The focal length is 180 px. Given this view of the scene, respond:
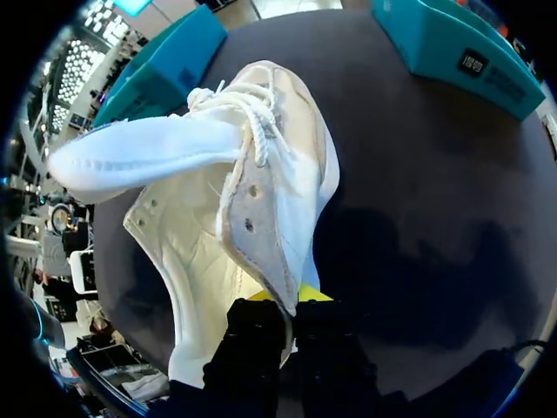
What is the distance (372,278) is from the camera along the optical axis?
0.572ft

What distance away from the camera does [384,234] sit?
6.95 inches

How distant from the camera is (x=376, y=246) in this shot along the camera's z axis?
17.7cm

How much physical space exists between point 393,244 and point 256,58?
1.268ft

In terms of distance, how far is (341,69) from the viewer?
210mm

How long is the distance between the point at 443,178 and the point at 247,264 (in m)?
0.231

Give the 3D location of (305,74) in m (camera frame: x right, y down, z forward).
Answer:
(0.022, -0.217, 0.223)

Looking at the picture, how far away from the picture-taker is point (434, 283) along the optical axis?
6.00 inches

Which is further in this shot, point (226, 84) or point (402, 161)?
point (226, 84)

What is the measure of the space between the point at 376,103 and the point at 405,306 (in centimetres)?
25.4

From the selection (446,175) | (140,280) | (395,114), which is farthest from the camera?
(140,280)

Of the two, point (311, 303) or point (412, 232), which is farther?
point (412, 232)

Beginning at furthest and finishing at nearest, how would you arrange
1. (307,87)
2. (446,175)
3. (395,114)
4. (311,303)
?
(307,87) > (395,114) > (446,175) > (311,303)

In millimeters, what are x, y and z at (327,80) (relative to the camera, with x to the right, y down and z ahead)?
(54, -196, 213)

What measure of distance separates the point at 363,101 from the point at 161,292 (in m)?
0.443

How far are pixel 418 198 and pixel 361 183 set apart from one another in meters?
0.070

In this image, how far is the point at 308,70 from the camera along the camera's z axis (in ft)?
0.732

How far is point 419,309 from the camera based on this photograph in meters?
0.153

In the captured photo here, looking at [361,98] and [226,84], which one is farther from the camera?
[226,84]

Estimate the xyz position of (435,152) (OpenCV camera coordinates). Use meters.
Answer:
(0.181, -0.077, 0.167)

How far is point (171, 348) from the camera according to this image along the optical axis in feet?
0.767

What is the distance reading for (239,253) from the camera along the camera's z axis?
0.226 feet

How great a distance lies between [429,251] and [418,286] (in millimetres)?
41
